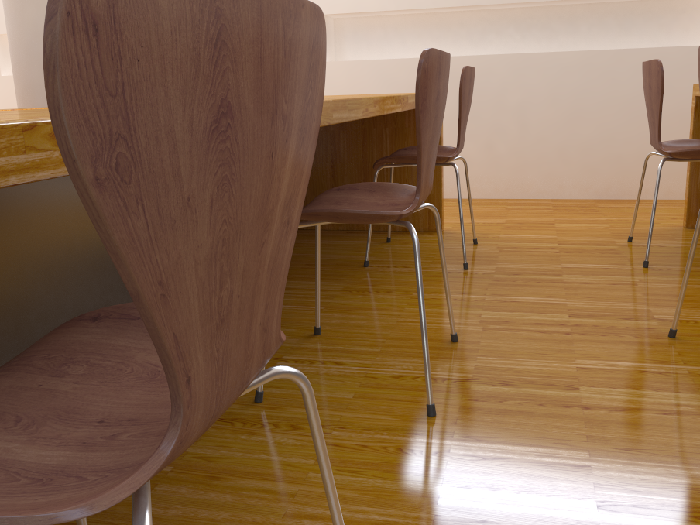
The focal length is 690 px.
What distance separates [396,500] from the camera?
1.07 meters

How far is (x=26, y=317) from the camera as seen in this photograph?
1.58 meters

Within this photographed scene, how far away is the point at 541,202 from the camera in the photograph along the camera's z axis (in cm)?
371

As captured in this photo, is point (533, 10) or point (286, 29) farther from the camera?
point (533, 10)

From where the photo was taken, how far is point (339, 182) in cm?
310

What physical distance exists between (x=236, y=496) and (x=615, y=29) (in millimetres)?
3493

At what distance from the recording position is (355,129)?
3023 mm

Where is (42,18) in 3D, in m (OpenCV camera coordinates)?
(-1.00, -0.79, 2.24)

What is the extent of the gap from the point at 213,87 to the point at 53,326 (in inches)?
56.8

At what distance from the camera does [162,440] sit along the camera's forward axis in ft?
1.46

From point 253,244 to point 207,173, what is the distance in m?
0.10

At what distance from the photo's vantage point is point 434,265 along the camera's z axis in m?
2.47

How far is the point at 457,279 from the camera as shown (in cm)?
228

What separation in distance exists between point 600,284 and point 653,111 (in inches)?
26.2

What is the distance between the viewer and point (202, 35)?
0.38 metres

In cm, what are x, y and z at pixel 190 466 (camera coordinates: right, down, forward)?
(-27, 35, 119)

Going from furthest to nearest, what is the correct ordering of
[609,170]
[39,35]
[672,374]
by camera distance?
1. [609,170]
2. [39,35]
3. [672,374]

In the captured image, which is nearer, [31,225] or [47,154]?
[47,154]

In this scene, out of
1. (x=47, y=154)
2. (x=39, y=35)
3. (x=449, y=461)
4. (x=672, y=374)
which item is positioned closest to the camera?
(x=47, y=154)

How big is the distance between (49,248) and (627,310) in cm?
152

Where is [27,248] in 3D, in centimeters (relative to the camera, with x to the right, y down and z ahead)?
(-73, -3, 157)

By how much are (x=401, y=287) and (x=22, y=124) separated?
5.70 ft

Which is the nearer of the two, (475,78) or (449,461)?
(449,461)
